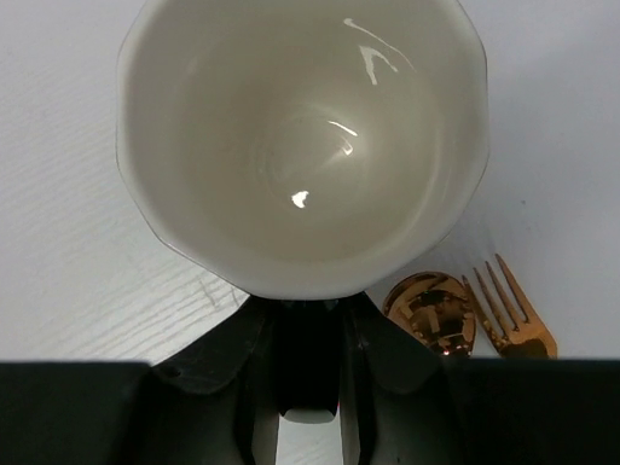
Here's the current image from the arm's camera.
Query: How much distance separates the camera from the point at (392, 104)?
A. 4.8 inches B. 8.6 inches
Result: A
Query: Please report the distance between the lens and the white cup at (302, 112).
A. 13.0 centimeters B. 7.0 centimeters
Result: A
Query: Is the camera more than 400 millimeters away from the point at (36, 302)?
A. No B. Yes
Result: A
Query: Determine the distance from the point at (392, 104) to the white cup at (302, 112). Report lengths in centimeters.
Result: 2.5 centimeters
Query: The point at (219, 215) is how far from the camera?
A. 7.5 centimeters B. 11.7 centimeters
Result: B
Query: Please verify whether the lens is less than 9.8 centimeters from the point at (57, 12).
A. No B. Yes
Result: A
